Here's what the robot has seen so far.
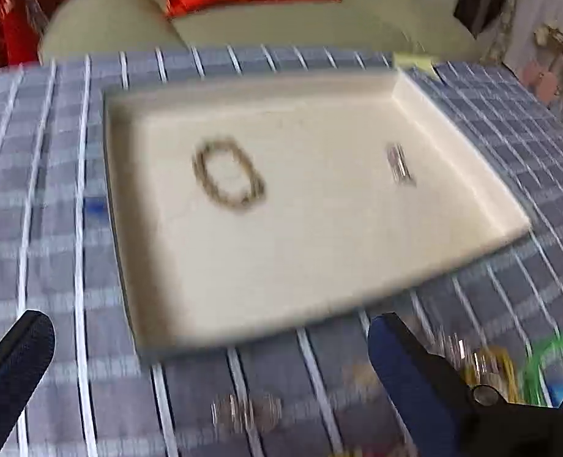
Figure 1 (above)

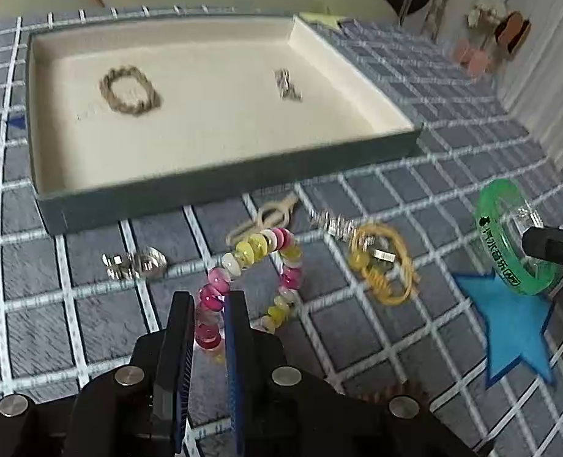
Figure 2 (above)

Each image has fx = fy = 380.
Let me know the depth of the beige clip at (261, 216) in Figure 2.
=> About 23.3cm
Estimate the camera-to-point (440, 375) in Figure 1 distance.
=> About 7.9cm
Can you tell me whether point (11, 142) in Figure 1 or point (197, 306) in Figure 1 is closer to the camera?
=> Point (197, 306) in Figure 1
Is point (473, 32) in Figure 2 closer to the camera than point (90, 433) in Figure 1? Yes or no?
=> No
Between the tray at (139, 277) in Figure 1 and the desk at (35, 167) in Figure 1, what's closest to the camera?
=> The tray
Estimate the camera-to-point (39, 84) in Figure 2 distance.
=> About 25.0cm
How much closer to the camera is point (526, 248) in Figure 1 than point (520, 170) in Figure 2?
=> 11.4cm
